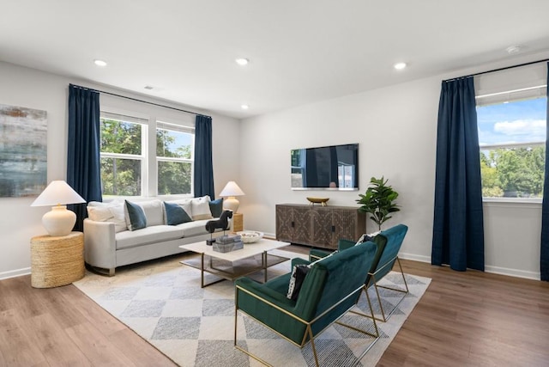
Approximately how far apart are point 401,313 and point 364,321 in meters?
0.41

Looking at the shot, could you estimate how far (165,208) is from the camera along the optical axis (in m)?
4.77

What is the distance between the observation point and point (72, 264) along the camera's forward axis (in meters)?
3.40

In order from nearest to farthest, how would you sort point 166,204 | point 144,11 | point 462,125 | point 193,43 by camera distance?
point 144,11 < point 193,43 < point 462,125 < point 166,204

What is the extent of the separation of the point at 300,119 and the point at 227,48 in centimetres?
271

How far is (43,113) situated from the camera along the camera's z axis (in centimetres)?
387

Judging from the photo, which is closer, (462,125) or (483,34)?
(483,34)

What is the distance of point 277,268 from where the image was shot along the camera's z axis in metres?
3.93

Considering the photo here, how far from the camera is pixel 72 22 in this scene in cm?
273

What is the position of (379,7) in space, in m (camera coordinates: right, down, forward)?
(0.94, -1.57, 2.50)

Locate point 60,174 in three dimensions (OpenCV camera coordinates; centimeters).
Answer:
(-309, -14, 404)

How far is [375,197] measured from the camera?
431cm

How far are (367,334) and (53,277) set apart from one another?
136 inches

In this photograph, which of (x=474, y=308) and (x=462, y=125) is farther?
(x=462, y=125)

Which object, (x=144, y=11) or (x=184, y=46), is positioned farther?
(x=184, y=46)

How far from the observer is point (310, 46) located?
10.6 ft

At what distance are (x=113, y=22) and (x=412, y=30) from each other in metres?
2.99

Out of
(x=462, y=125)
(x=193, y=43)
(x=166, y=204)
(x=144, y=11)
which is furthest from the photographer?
(x=166, y=204)

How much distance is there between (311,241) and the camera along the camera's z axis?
503 cm

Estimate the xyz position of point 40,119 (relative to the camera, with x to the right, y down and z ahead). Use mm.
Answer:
(-3207, -883, 3840)

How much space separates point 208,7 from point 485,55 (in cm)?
332

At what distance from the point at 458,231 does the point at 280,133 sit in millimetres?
3723

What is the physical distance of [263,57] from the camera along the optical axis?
11.5 feet
